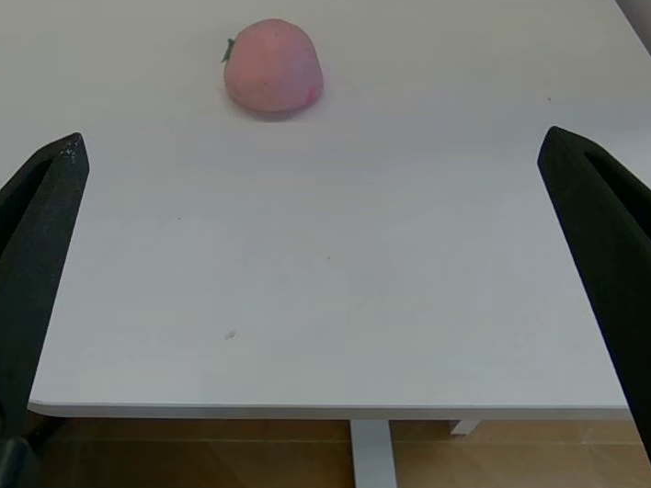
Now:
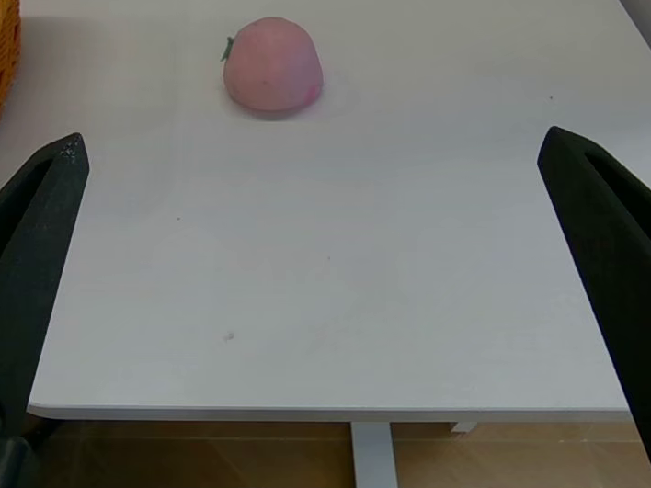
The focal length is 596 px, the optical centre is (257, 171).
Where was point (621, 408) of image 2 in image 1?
[619, 406]
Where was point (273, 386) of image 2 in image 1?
[273, 384]
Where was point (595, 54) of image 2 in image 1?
[593, 56]
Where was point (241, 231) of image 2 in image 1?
[241, 230]
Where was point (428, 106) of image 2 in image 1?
[427, 107]
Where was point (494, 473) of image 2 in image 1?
[493, 475]
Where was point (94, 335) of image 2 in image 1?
[94, 334]
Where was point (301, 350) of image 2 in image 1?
[300, 349]
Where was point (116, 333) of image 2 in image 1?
[116, 331]
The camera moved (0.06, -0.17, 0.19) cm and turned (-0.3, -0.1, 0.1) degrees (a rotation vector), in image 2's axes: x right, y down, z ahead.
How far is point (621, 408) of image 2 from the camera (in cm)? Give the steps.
Same point in image 1: (619, 406)
Lens distortion: small
Corrected for the turn = (619, 406) rotated by (0.3, 0.1, -0.1) degrees = (620, 402)
Parallax in y = 402 - 408 = -6 px, too small to triangulate
Depth ≈ 28.2 cm
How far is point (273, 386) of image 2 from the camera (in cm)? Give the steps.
Same point in image 1: (273, 384)
Lens distortion: small
Corrected for the turn = (273, 384) rotated by (0.3, 0.1, -0.1) degrees = (274, 380)
Parallax in y = 380 - 386 = -6 px, too small to triangulate
Depth ≈ 29.2 cm
